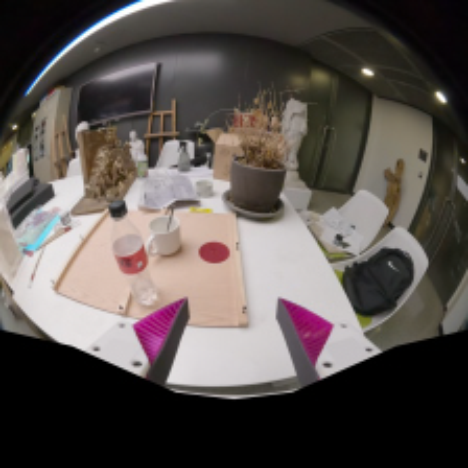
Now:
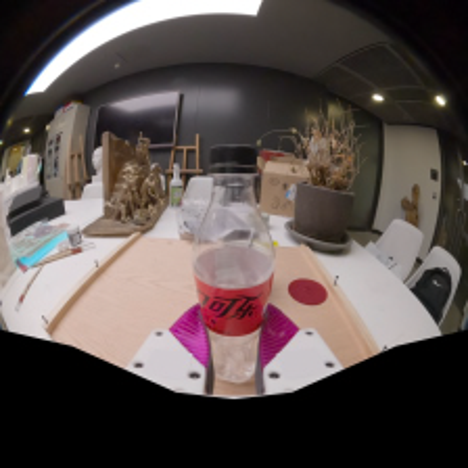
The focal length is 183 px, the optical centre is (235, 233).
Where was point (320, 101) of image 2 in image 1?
[304, 68]
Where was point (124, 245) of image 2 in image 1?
[98, 221]
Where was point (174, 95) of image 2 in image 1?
[152, 65]
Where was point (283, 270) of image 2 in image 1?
[203, 233]
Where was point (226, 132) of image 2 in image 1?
[203, 96]
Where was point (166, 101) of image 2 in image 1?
[143, 72]
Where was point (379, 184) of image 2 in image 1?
[362, 151]
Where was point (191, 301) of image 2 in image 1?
hidden
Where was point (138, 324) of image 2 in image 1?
[104, 272]
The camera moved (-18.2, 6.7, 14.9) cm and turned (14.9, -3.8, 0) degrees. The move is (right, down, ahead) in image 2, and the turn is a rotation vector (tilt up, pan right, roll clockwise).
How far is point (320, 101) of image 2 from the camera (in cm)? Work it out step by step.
In image 1: (304, 68)
Lens distortion: too large to triangulate
Depth ≈ 216.3 cm
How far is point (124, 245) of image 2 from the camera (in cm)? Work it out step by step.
In image 1: (98, 221)
Lens distortion: too large to triangulate
Depth ≈ 44.6 cm
